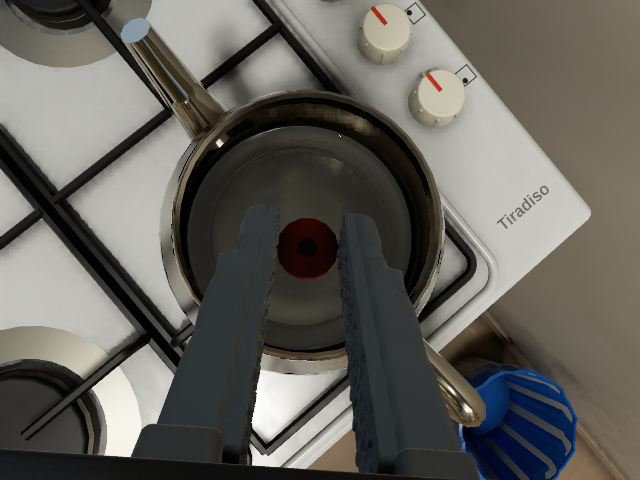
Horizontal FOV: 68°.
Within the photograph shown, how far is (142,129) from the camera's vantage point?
32.7 cm

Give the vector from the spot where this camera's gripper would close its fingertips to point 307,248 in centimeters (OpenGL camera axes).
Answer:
(-0.1, -0.6, 0.0)

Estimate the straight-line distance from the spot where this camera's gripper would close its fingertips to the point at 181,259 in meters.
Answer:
0.05

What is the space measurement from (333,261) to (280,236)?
2.1cm

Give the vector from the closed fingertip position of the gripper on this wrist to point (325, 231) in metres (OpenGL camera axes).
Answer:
(0.006, 0.000, -0.002)

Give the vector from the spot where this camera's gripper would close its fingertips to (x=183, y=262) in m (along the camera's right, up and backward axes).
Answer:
(-0.048, -0.012, -0.013)

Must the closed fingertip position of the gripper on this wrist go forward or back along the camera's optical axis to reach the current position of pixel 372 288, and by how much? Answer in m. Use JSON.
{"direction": "back", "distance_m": 0.048}

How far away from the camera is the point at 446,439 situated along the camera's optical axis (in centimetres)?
8.0

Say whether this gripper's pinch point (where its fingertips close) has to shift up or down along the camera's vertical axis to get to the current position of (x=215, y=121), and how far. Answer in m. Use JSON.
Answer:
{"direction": "up", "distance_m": 0.052}

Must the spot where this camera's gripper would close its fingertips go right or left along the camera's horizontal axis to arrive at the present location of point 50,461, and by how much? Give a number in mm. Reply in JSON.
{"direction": "left", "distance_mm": 29}

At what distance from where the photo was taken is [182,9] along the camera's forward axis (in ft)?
1.13

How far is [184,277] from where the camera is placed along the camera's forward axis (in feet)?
0.59

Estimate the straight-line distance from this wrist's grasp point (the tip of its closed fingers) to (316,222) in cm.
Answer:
0.5

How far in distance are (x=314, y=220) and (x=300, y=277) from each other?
0.84 inches

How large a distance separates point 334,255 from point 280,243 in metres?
0.02

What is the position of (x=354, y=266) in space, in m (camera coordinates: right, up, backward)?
(0.010, -0.007, -0.131)

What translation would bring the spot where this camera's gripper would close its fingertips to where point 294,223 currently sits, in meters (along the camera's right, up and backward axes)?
(-0.005, 0.003, -0.002)

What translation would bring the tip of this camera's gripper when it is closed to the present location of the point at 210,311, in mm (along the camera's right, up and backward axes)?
(-20, -19, 64)

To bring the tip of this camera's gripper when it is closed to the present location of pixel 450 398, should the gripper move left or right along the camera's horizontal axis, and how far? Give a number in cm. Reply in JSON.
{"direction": "right", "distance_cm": 5.8}

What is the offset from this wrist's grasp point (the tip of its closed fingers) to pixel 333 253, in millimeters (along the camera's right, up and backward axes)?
(9, -8, 0)
